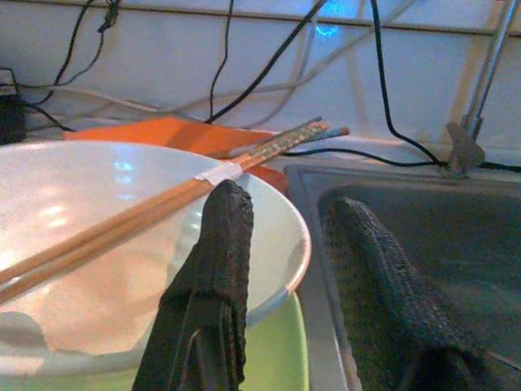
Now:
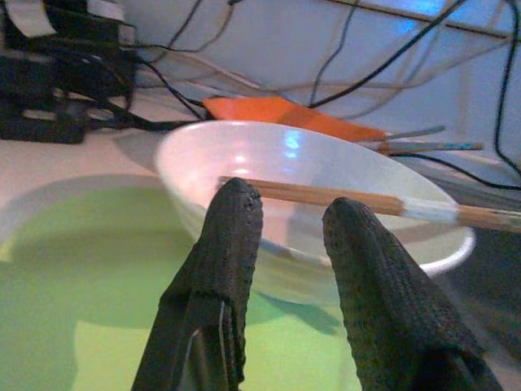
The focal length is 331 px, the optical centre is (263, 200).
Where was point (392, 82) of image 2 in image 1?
[287, 82]
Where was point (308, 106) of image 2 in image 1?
[205, 121]
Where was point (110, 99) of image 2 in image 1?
out of view
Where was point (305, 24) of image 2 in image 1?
[187, 41]
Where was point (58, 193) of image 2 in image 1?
out of view
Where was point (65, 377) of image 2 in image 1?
out of view
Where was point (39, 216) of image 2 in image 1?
out of view
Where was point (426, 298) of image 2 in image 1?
on the gripper
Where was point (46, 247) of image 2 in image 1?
out of view
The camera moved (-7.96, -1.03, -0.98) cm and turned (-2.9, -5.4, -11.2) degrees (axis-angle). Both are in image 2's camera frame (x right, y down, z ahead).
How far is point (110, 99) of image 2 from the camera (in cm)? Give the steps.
Match in image 1: out of view, so can't triangulate
Estimated depth ~ 44.4 cm
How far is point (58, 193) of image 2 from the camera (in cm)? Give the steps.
Match in image 1: out of view, so can't triangulate
Estimated depth ~ 26.1 cm
